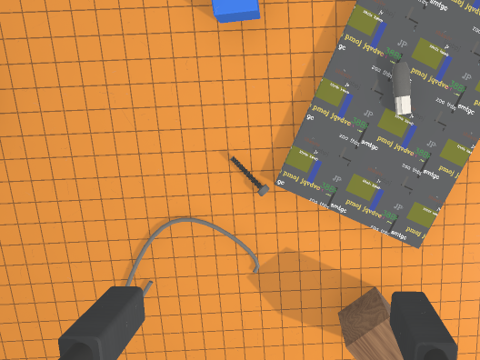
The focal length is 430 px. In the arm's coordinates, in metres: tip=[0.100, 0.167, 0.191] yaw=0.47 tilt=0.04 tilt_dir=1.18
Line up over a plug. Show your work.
Plug: pixel (401, 87)
Spot straight below the gripper: (281, 180)
Offset right in the picture ≈ 0.100 m
Offset up in the picture ≈ 0.085 m
Picture right, in the arm's axes = (cos(yaw), sin(yaw)) = (cos(0.47), sin(0.47)) = (0.892, 0.453)
Picture up, in the arm's axes = (-sin(yaw), cos(yaw)) = (-0.453, 0.892)
Move = offset right · picture right + offset up · picture up = 0.100 · (0.892, 0.453) + 0.085 · (-0.453, 0.892) = (0.051, 0.121) m
New position = tip + move = (0.100, 0.167) + (0.051, 0.121) = (0.151, 0.288) m
Length of the move = √(0.051² + 0.121²) = 0.131 m
Lined up before moving (within 0.02 m)? 0.131 ≥ 0.02, so no
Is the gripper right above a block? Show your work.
Block: pixel (371, 335)
Spot straight below the gripper: (281, 180)
Offset right in the picture ≈ 0.081 m
Offset up in the picture ≈ -0.126 m
Picture right, in the arm's axes = (cos(yaw), sin(yaw)) = (cos(0.47), sin(0.47)) = (0.892, 0.453)
Picture up, in the arm's axes = (-sin(yaw), cos(yaw)) = (-0.453, 0.892)
Move = offset right · picture right + offset up · picture up = 0.081 · (0.892, 0.453) + (-0.126) · (-0.453, 0.892) = (0.129, -0.076) m
New position = tip + move = (0.100, 0.167) + (0.129, -0.076) = (0.229, 0.091) m
Length of the move = √(0.129² + (-0.076)²) = 0.150 m
Lined up (within 0.02 m)? 0.150 ≥ 0.02, so no
